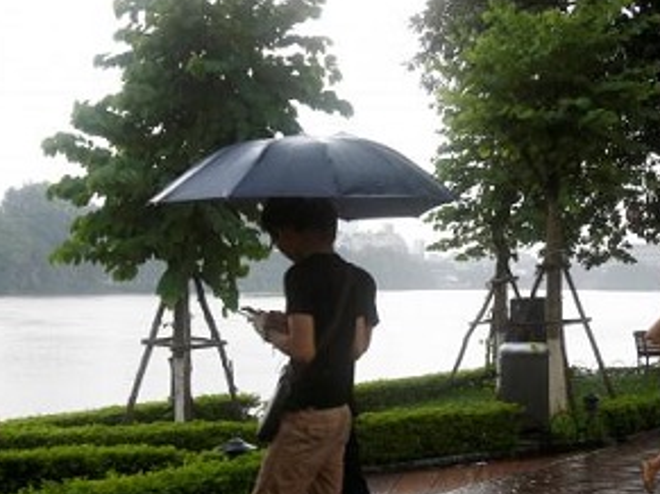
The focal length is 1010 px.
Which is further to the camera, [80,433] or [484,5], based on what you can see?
[484,5]

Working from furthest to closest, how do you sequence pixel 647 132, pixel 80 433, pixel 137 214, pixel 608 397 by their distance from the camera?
pixel 647 132, pixel 608 397, pixel 137 214, pixel 80 433

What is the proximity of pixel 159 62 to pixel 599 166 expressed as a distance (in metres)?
5.56

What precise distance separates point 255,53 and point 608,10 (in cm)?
429

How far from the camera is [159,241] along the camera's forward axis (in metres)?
11.1

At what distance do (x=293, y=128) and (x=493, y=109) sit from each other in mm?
2452

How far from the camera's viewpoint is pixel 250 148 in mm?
4787

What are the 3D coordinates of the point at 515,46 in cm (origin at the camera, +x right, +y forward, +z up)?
(214, 1197, 231)

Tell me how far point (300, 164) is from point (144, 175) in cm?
677

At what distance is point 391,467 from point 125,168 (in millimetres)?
4214

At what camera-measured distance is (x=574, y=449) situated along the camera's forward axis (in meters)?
11.0

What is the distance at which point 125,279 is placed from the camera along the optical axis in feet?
38.9

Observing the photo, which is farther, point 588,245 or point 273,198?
point 588,245

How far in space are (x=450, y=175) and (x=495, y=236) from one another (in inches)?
139

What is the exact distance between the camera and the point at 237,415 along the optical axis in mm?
12365

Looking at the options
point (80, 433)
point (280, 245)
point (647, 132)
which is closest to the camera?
point (280, 245)

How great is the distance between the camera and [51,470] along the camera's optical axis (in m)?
7.27

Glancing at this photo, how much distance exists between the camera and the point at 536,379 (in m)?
11.3

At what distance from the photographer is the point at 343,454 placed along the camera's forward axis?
14.8 feet

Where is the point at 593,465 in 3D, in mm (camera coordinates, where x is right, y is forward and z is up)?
(2488, 9537, -2070)

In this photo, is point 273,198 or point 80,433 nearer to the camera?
point 273,198

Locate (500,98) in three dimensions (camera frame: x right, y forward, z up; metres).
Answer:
(2.01, 12.23, 1.75)

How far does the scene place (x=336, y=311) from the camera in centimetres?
425
